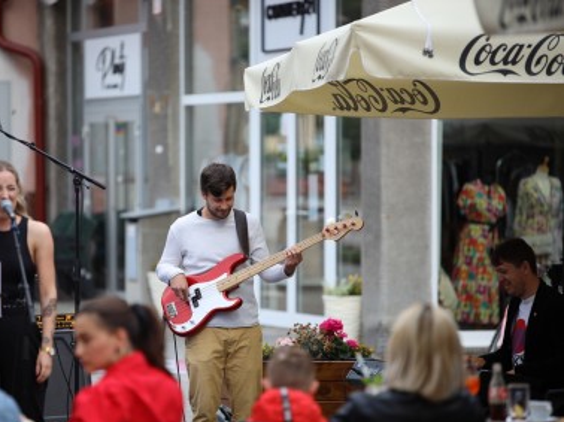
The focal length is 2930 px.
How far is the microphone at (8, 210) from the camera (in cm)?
1357.8
